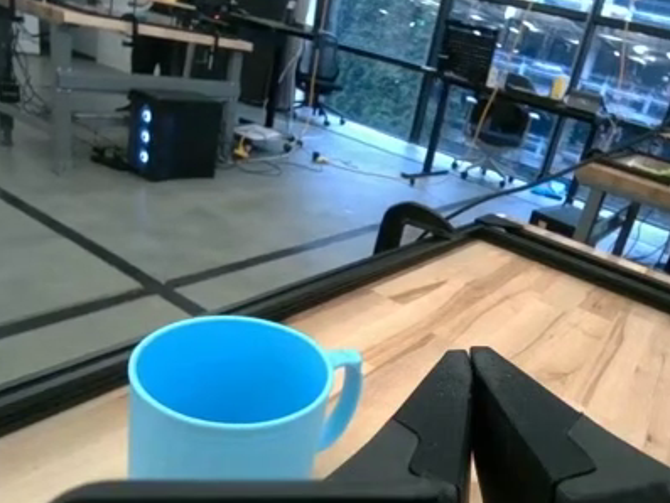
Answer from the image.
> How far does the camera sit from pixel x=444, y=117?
It's 489.8cm away.
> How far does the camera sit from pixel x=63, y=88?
It's 322.3cm away.
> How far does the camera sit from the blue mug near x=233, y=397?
It's 29.5cm away.
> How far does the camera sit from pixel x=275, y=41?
It's 451.2cm away.
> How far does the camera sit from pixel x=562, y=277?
It's 71.8cm away.
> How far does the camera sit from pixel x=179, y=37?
It's 338.8cm away.
